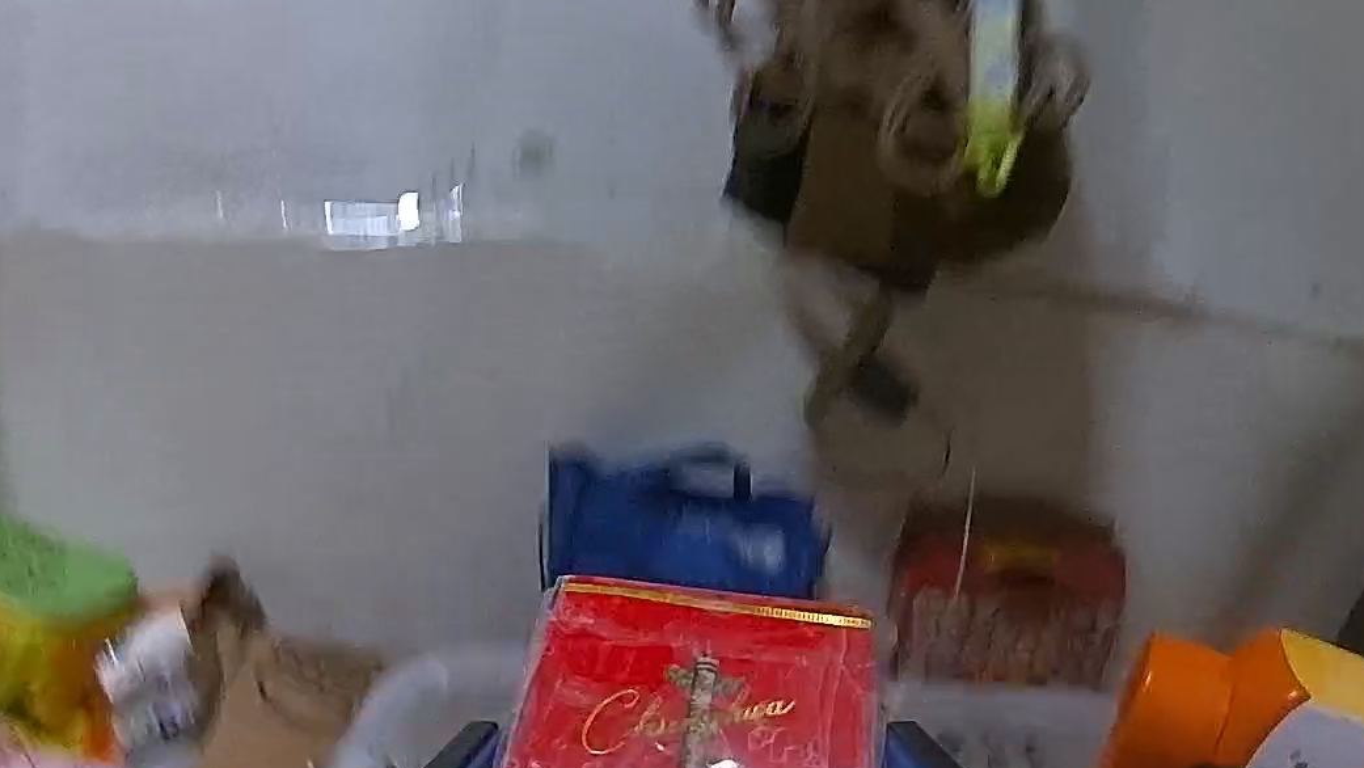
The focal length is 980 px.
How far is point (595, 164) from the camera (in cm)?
86.8
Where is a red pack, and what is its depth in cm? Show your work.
Location: (699, 720)
Opposite edges: (522, 696), (881, 738)
Size in pixels = √((881 - 522)² + (738 - 696)²) = 361 px
Actual size ≈ 5.1 cm
Depth = focal length · actual size / size in pixels = 980 · 5.1 / 361 = 13.8 cm
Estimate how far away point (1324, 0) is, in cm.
85.4
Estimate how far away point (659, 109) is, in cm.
85.8
